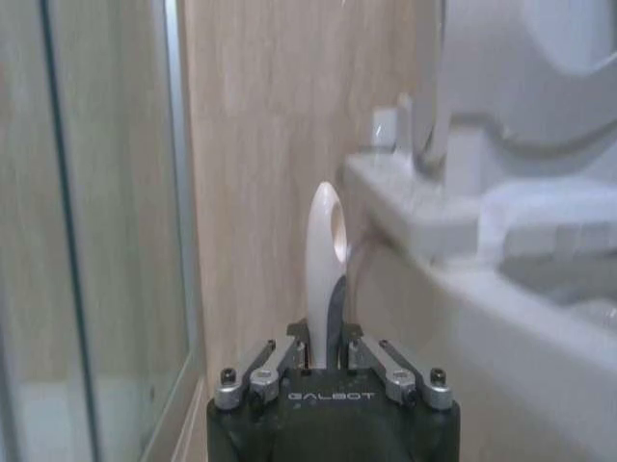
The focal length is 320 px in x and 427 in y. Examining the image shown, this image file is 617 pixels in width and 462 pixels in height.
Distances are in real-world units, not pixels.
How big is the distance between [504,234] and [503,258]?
2.4 centimetres

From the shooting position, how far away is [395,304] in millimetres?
470

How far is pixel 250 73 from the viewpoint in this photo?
2.261 feet

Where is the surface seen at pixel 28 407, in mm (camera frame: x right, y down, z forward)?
(-267, 124, 297)

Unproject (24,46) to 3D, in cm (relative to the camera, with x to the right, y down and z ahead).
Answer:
(-26.1, -12.8, 28.7)

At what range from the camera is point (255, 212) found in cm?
70.1

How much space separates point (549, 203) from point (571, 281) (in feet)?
0.27

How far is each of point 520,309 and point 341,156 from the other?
487mm

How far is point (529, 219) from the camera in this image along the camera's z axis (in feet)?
1.38

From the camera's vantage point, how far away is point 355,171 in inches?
17.80

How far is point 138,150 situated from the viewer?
0.55 m

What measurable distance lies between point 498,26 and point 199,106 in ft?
1.84

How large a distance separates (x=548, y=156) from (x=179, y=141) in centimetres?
65.9

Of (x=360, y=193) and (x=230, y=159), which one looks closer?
(x=360, y=193)

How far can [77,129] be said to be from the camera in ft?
1.22

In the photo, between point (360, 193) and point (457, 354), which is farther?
point (360, 193)

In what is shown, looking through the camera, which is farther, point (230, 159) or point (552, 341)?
point (230, 159)

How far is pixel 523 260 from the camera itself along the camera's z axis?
419mm

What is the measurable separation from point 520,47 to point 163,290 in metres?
0.66

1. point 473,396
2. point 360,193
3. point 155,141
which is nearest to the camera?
point 473,396

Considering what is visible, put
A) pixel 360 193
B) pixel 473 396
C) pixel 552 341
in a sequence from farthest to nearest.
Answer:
pixel 360 193, pixel 473 396, pixel 552 341

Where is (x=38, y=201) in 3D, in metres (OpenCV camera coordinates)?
(-0.268, -0.024, 0.308)

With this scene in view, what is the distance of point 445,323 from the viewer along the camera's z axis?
0.36 m
